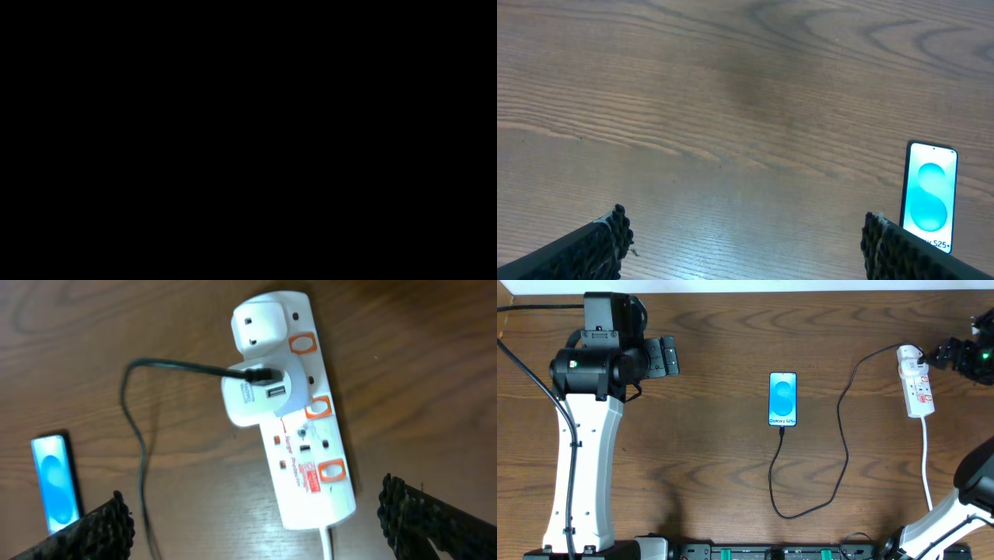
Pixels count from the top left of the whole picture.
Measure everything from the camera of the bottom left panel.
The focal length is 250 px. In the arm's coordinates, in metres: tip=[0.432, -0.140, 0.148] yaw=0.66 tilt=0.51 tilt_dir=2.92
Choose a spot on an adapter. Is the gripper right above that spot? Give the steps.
Adapter: at (252, 396)
Spot straight below the gripper: (296, 454)
Error right in the image ≈ -0.029 m
Error up in the image ≈ 0.048 m
Image right, in the arm's axes = (cos(yaw), sin(yaw)) = (cos(0.66), sin(0.66)) = (0.790, 0.613)
Image up, in the arm's axes = (-sin(yaw), cos(yaw)) = (-0.613, 0.790)
Move = error right × image right + error up × image up = -0.029 × (0.790, 0.613) + 0.048 × (-0.613, 0.790) = (-0.052, 0.020) m
New position = tip + move = (0.432, -0.140) + (-0.052, 0.020) = (0.380, -0.120) m
Distance to move = √((-0.052)² + 0.020²) = 0.056 m
Lined up (within 0.02 m)? 0.056 ≥ 0.02, so no
